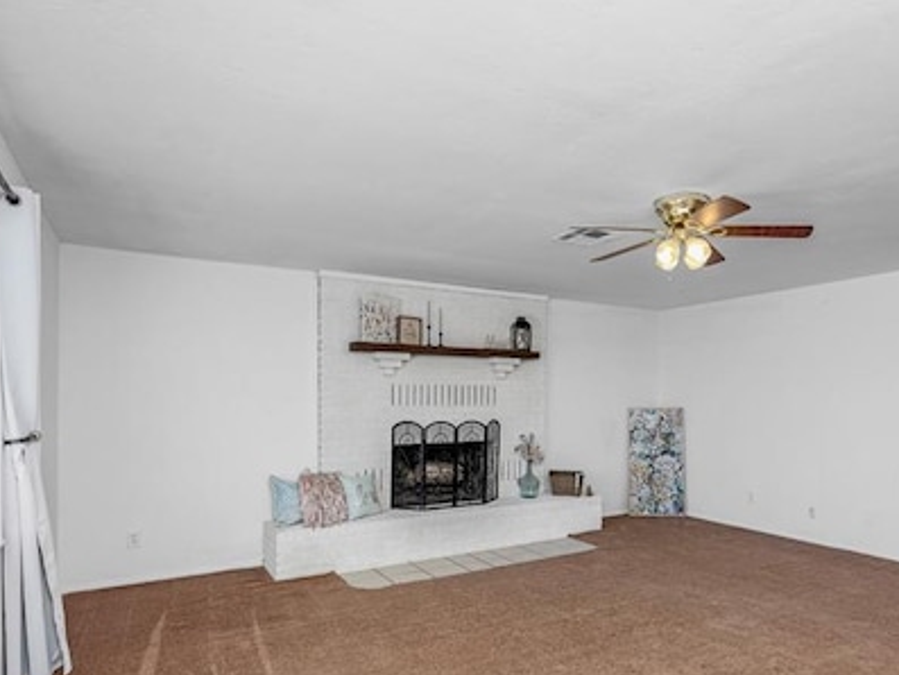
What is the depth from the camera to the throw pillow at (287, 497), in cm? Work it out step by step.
Opposite edges: (281, 477), (286, 526)
Actual size across the view ≈ 38.6 cm
Size in pixels = sqrt((286 - 281)^2 + (526 - 477)^2) = 49 px
Focal length ≈ 640 px
Distance from the camera = focal length * actual size / size in pixels = 640 * 38.6 / 49 = 504.2 cm
